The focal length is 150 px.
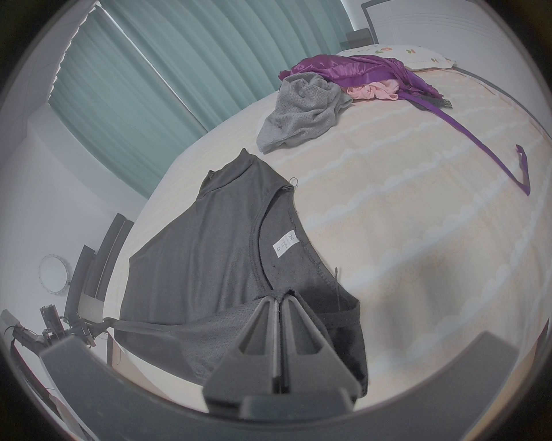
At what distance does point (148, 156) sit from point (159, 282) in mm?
2064

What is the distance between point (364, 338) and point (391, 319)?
0.03 metres

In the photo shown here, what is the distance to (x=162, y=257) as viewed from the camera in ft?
0.87

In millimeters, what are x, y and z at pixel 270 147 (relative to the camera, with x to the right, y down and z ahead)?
(-13, -156, 297)

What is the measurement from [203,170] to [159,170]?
5.905ft

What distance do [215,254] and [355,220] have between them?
0.629ft

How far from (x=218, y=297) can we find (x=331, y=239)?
0.15 meters

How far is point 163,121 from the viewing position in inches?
45.05

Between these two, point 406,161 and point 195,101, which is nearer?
point 406,161

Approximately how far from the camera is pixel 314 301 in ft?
0.38

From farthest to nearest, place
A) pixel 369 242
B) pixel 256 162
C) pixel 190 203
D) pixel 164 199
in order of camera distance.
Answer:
pixel 164 199 → pixel 190 203 → pixel 256 162 → pixel 369 242

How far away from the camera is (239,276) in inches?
6.66

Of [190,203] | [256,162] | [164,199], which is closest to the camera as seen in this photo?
[256,162]

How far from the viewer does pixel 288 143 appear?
276 millimetres

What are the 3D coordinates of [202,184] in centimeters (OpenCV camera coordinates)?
(-18.9, -9.2, 35.0)

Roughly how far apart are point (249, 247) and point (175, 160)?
146.1cm

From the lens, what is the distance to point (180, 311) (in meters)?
0.17

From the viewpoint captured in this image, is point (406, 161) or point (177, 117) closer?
point (406, 161)

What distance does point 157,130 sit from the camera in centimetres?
120.3

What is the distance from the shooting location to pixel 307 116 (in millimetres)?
232

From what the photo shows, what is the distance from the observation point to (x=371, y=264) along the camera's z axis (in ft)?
0.39

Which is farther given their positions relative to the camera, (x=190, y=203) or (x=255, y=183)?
(x=190, y=203)

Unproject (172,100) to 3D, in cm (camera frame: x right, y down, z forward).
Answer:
(-100.9, -116.2, 100.1)
